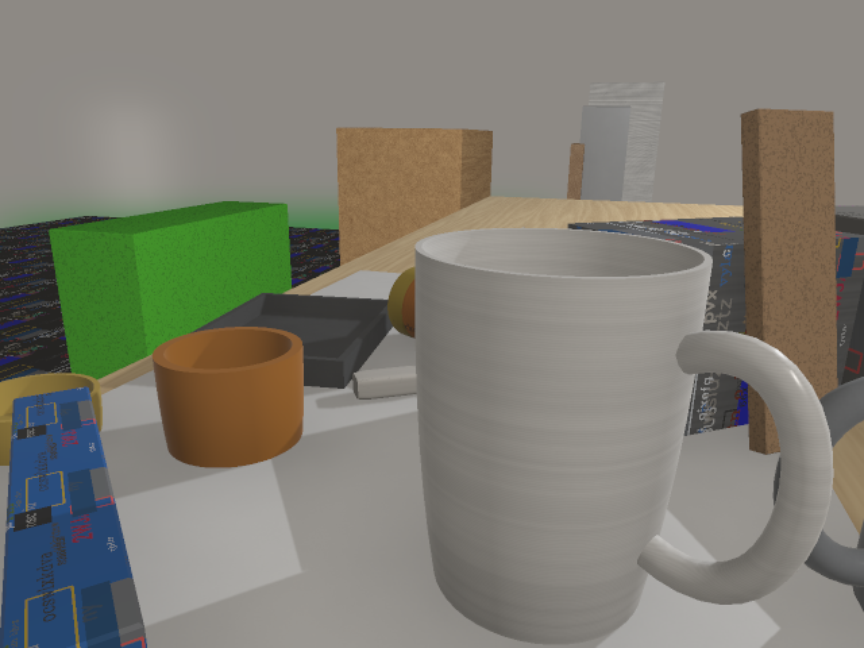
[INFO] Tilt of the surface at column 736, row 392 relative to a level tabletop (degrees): 90
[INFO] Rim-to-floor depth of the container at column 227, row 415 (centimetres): 3
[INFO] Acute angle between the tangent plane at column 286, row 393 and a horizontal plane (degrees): 88
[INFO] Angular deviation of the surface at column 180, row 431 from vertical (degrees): 3
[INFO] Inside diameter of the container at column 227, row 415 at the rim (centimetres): 5
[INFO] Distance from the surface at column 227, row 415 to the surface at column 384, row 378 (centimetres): 10
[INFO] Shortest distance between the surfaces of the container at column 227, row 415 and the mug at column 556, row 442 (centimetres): 8
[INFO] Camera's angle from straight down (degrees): 73
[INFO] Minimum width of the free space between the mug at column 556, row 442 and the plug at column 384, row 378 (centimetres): 11
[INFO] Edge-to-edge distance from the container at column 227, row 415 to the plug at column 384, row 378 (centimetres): 3
